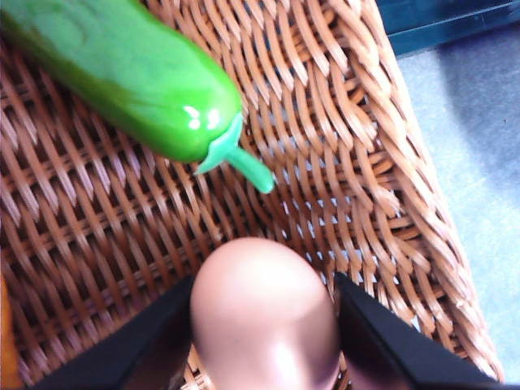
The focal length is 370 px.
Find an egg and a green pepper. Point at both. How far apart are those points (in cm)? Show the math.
Egg: at (266, 335), depth ≈ 8.4 cm
Green pepper: at (141, 75), depth ≈ 9.4 cm
Offset in the image plane ≈ 7.0 cm
Depth offset = 9.4 - 8.4 = 1.0 cm
Straight-line distance = √(offset in the image plane² + depth offset²) = √(7.0² + 1.0²) = 7.1 cm
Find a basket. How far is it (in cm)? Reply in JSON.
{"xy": [107, 221], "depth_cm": 12.1}
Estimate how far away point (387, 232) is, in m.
0.113
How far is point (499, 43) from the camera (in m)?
0.211
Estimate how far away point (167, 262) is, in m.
0.128
